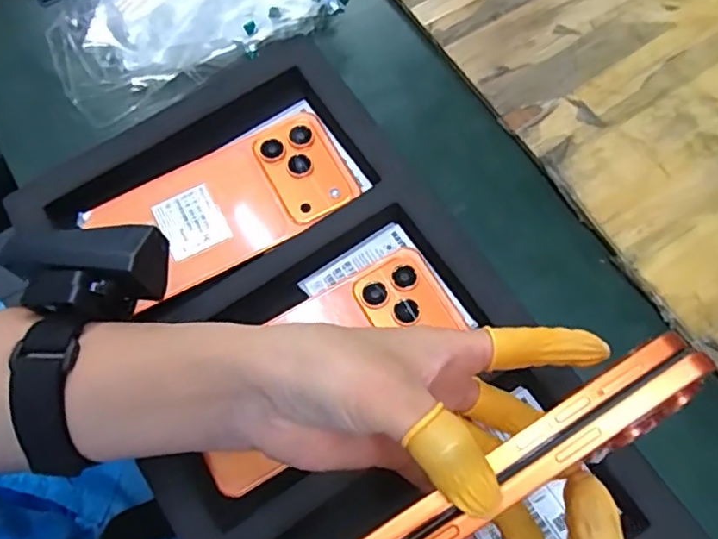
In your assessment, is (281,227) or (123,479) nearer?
(281,227)

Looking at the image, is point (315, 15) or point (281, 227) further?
point (315, 15)

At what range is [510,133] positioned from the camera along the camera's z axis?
40.3 centimetres

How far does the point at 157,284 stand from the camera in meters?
0.27

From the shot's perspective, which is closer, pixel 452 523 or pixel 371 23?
pixel 452 523

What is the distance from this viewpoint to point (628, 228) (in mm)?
377

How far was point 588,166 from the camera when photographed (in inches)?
15.38

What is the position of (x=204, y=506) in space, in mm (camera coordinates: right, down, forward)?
(-82, 127, 312)

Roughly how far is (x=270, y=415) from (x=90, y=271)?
0.10 metres

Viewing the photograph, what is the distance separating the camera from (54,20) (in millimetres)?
443

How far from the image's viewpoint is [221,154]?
14.92 inches

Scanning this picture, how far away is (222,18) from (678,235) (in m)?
0.33

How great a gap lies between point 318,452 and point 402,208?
6.52 inches

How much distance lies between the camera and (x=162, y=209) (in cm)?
36.2

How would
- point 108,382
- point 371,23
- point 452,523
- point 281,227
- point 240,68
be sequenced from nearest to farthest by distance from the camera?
point 452,523 < point 108,382 < point 281,227 < point 240,68 < point 371,23

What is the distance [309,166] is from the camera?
1.222 feet

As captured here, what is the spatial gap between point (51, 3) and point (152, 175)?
201 mm

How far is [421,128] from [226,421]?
255mm

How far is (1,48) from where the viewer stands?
45.4cm

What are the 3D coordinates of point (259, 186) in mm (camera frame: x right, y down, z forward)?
(-62, -52, 369)

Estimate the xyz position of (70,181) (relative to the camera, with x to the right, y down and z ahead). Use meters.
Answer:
(-0.177, -0.054, 0.359)

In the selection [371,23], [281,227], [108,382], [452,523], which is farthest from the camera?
[371,23]
